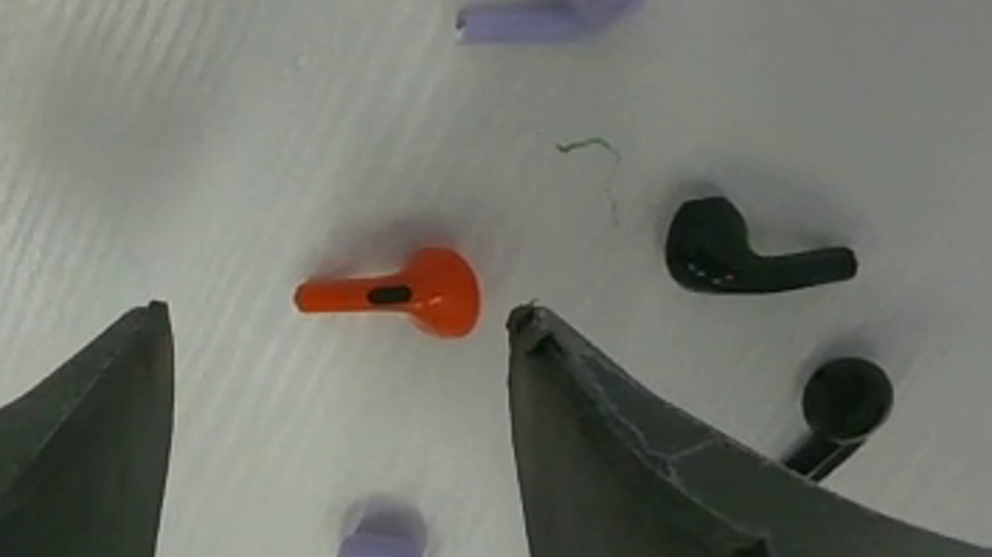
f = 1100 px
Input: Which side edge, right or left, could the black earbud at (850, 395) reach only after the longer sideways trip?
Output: left
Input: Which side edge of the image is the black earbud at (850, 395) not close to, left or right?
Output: left
